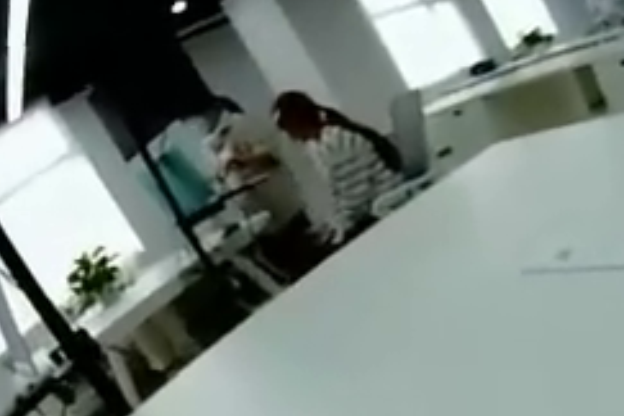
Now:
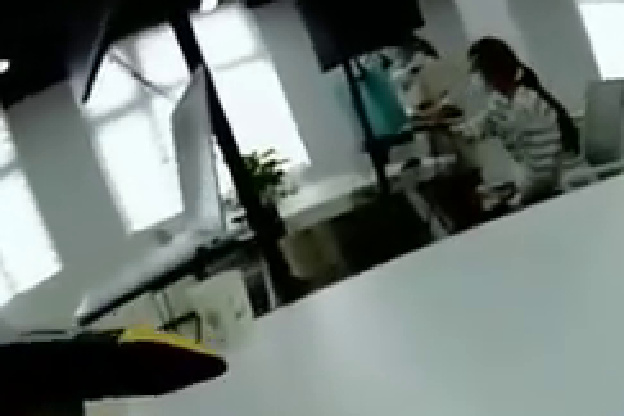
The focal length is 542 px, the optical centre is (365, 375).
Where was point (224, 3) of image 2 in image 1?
[29, 108]
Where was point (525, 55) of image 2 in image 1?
[325, 90]
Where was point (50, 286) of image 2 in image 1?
out of view
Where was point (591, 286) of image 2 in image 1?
[367, 350]
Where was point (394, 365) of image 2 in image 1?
out of view
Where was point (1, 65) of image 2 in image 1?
out of view
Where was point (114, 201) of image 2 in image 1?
out of view
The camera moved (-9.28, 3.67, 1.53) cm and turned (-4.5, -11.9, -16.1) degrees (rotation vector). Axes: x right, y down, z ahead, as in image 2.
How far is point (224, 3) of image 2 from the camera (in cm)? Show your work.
Match in image 1: (29, 108)
Lens distortion: too large to triangulate
Estimated depth ≈ 357.0 cm
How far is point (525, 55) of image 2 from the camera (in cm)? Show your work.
Match in image 1: (325, 90)
Lens distortion: too large to triangulate
Estimated depth ≈ 323.4 cm
